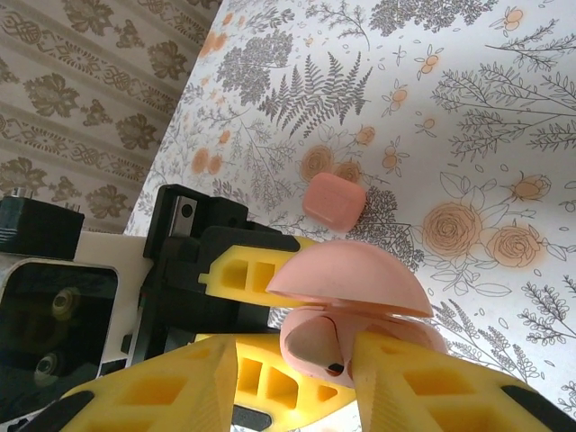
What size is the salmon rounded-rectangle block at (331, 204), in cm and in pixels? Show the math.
Real size ~ 4.3 cm
Endpoints: (322, 223), (345, 179)
Size in pixels = sqrt((345 - 322)**2 + (223 - 179)**2) = 50 px
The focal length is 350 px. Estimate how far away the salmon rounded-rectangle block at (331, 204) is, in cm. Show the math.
Distance from the camera = focal length * real size / size in pixels = 350 * 4.3 / 50 = 30.1 cm
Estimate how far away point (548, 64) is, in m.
0.234
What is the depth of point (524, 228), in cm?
22.1
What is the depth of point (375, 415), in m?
0.072
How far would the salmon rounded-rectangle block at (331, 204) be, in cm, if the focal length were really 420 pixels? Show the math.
Distance from the camera = focal length * real size / size in pixels = 420 * 4.3 / 50 = 36.1 cm
